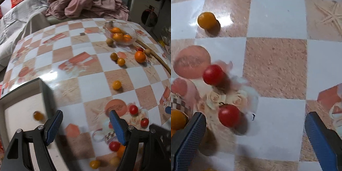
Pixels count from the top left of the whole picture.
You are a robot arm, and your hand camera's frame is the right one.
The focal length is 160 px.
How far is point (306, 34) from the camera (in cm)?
16.3
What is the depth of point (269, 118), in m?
0.15
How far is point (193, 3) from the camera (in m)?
0.20
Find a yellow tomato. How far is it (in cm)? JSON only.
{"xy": [206, 20], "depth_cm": 16.9}
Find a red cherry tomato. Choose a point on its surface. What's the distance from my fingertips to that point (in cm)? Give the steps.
Where the fingertips would meet: at (256, 117), depth ≈ 12.9 cm
Red cherry tomato: at (229, 115), depth ≈ 14.0 cm
Forward = object depth - fingertip depth = 14.0 - 12.9 = 1.1 cm
Right of the fingertips ≈ -2.4 cm
Down from the fingertips ≈ 0.2 cm
Total distance = √(forward² + right² + down²) = √(1.1² + (-2.4)² + 0.2²) = 2.6 cm
